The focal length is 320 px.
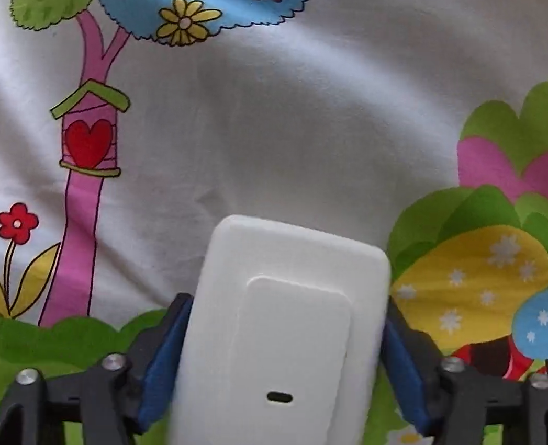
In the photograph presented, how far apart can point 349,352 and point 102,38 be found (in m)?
0.151

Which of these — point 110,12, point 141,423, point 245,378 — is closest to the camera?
point 141,423

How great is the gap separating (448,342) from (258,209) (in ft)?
0.309

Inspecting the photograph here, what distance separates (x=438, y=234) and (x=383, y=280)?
1.57 inches

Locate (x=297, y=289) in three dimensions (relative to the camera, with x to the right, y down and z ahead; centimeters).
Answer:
(0.7, 2.0, 9.3)

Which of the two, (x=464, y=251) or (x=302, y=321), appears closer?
(x=302, y=321)

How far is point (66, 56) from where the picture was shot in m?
0.101

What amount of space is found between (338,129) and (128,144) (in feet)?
0.258

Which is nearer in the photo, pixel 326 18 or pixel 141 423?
pixel 141 423

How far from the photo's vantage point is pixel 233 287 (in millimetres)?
94

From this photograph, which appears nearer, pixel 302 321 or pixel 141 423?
pixel 141 423

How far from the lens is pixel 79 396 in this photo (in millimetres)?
63

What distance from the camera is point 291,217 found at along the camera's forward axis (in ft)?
0.391

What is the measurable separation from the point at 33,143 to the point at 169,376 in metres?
0.098

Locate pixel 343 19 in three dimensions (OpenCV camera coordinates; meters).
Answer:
(0.028, -0.082, 0.109)

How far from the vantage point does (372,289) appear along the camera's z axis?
98 mm

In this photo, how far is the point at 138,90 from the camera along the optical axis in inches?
4.33

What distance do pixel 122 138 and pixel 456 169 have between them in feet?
0.434

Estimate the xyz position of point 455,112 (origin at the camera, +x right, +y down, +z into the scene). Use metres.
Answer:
(0.076, -0.046, 0.114)

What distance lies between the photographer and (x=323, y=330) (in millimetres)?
90

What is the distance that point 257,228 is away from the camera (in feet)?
0.333

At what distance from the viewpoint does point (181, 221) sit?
114 mm

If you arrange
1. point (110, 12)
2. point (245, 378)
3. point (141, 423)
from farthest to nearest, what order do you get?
point (110, 12), point (245, 378), point (141, 423)
